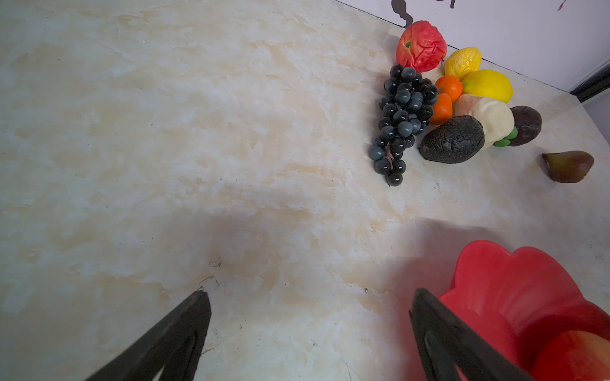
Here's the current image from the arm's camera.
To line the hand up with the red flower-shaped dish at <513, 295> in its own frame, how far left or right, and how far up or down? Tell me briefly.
You'd move 22.5 centimeters to the right and 12.1 centimeters down.
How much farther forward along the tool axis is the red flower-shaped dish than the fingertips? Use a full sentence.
The forward distance from the fingertips along the approach axis to the red flower-shaped dish is 9.3 centimeters.
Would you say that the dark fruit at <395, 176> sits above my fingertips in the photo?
Yes.
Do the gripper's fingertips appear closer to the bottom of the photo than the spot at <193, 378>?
No.
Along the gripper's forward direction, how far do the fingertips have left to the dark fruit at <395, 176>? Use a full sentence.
In the gripper's forward direction, the gap from the tips to the dark fruit at <395, 176> measures 17.0 centimeters.
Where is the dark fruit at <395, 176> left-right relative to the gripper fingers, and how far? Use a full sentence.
To line the gripper up with the dark fruit at <395, 176>, it needs to move 10.6 centimeters to the right.
